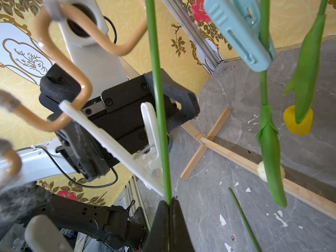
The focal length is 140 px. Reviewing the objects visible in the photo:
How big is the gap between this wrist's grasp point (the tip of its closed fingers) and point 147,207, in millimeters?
502

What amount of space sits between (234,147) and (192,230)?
234mm

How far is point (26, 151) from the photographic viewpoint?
0.26 metres

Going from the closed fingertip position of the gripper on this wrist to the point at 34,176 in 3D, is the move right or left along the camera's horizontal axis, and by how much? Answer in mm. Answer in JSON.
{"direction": "left", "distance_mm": 272}

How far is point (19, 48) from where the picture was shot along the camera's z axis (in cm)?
48.4

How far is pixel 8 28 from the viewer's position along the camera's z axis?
0.47 m

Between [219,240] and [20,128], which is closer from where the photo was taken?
[219,240]

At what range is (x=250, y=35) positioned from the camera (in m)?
0.09

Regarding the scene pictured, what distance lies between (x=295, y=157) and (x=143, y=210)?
1.606 feet

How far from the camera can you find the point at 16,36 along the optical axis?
18.72 inches

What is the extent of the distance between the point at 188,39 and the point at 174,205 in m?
0.77

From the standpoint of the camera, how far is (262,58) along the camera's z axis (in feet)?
0.30

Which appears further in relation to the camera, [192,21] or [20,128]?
[192,21]

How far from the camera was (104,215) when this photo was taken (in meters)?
0.40

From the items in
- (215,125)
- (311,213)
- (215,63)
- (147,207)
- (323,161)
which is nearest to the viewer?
(311,213)

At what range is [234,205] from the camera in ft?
1.06

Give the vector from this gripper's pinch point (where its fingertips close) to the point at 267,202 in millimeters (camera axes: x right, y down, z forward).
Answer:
(199, 92, 191)

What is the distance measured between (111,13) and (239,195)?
28.95 inches

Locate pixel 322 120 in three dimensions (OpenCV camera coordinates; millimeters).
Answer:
(317, -10, 295)

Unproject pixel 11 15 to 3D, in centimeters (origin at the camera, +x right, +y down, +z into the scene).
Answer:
(-51.6, -33.9, 46.2)

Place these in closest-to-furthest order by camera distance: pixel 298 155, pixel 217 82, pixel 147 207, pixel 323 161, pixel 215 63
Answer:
pixel 323 161
pixel 298 155
pixel 147 207
pixel 217 82
pixel 215 63

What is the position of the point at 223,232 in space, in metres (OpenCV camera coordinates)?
(0.121, 0.217, 0.312)

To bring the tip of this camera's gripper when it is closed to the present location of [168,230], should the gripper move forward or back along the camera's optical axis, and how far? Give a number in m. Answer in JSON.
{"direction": "back", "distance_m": 0.025}

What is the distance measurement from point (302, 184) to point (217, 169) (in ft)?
0.59

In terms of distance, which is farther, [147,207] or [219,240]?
[147,207]

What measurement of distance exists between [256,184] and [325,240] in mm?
118

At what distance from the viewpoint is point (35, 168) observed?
0.896 feet
